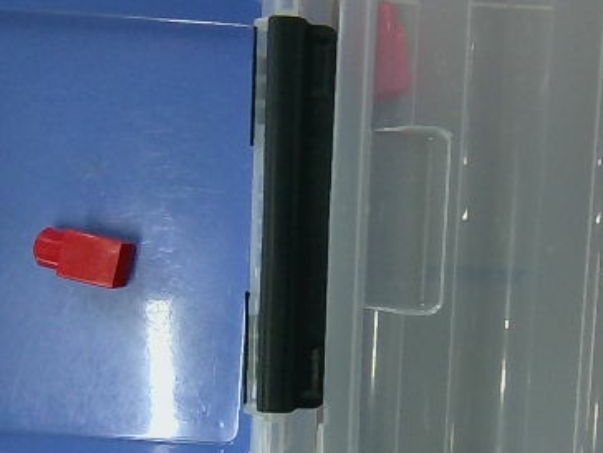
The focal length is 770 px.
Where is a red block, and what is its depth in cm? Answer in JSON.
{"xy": [85, 254], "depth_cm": 49.4}
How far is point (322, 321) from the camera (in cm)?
35.9
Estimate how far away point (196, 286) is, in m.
0.52
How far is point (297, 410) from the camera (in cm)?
35.9
